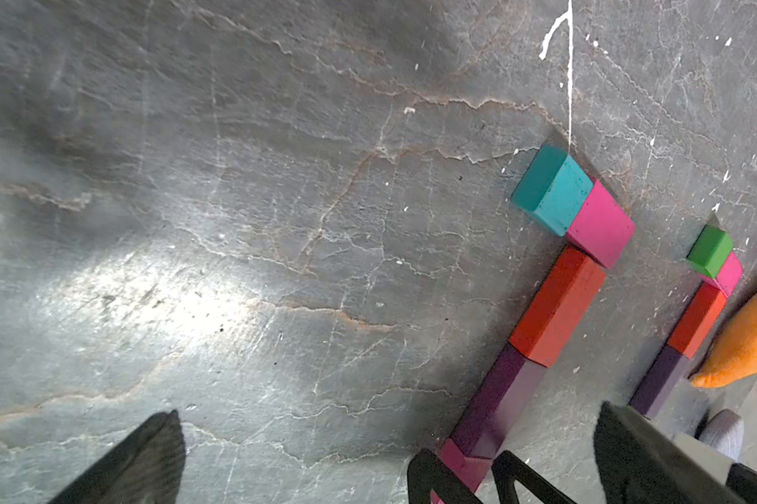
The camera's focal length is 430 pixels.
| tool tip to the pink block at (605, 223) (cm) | 17.3 |
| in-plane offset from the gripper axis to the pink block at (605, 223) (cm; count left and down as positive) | (-11.1, 2.4) |
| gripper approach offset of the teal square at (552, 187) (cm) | 10.9 |
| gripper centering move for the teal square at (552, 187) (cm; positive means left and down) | (-7.1, -0.6) |
